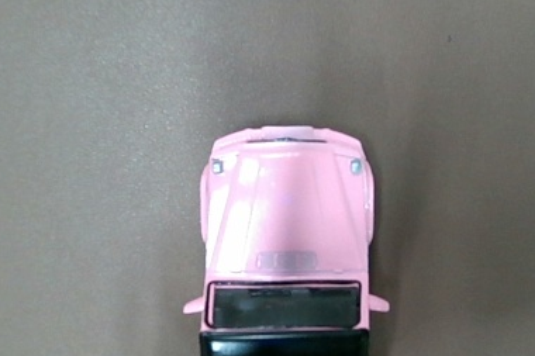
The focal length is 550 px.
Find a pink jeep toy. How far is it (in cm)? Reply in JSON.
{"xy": [285, 190], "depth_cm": 14.8}
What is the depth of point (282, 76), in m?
0.178
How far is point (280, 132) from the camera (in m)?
0.158
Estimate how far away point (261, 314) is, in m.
0.140
